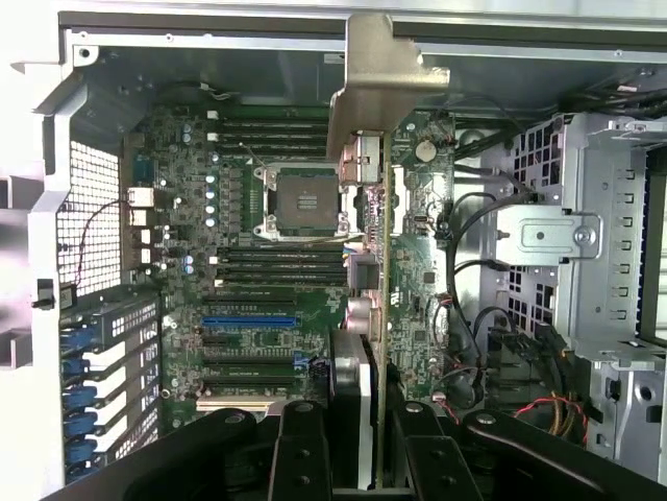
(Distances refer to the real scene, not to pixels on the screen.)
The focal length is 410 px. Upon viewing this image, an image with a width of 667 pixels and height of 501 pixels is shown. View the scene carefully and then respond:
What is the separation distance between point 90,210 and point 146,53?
0.123 metres

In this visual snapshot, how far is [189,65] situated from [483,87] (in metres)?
0.221

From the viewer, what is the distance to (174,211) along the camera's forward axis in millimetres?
394

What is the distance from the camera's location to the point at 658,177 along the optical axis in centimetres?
32.2

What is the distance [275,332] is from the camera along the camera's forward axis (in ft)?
1.325

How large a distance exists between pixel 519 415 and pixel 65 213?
0.369 m

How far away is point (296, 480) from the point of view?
7.5 centimetres

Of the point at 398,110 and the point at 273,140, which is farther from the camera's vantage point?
the point at 273,140

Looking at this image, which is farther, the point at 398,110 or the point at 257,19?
the point at 257,19

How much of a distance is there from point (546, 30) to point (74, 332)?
0.362 metres

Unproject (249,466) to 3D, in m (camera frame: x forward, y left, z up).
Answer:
(0.096, 0.020, -0.050)

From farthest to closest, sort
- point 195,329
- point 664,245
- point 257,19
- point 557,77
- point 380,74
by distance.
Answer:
1. point 195,329
2. point 664,245
3. point 557,77
4. point 257,19
5. point 380,74

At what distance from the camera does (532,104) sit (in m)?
0.374

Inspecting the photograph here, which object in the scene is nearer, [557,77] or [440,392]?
[557,77]

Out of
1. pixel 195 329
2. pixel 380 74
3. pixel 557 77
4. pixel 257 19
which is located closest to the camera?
pixel 380 74

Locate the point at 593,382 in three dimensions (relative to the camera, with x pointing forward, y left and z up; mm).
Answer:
(322, -207, -101)

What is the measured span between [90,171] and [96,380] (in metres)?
0.153

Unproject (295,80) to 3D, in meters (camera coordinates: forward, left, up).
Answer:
(0.325, 0.030, 0.138)

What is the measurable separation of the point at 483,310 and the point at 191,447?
380mm

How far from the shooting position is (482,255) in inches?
16.45

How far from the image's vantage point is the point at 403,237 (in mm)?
402

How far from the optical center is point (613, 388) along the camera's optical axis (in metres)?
0.311

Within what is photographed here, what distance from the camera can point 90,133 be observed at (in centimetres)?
29.3
